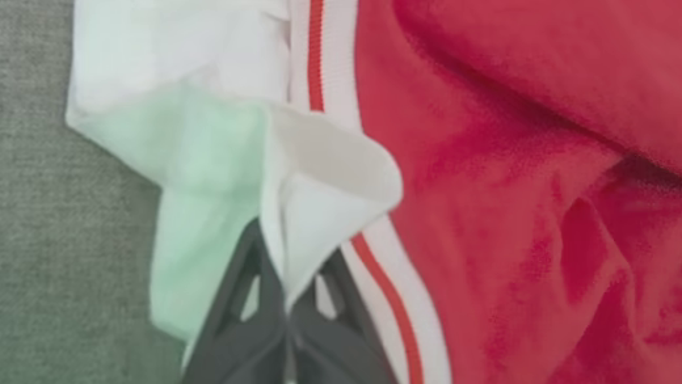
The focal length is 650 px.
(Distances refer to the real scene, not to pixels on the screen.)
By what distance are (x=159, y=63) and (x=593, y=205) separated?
0.364 feet

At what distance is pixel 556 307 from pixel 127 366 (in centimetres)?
9.1

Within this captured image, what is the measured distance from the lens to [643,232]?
0.17 meters

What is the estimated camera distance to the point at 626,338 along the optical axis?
15.5 cm

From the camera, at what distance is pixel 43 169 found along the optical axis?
0.13 metres

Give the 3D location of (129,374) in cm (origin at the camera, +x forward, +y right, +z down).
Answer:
(12.6, -4.1, 3.5)

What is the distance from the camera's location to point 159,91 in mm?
131

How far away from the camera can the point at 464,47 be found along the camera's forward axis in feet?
0.50

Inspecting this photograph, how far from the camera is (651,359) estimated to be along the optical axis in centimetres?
15.5

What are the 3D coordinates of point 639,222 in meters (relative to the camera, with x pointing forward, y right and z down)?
(0.171, 0.076, 0.007)

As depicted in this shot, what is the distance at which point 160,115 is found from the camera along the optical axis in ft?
0.42

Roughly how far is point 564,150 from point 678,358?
5.5cm

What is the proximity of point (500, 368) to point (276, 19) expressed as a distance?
9.0 cm

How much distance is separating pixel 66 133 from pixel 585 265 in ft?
0.40

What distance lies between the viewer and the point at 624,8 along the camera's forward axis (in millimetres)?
178

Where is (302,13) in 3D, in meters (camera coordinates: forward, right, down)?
(0.145, -0.009, -0.041)

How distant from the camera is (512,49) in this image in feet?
0.50
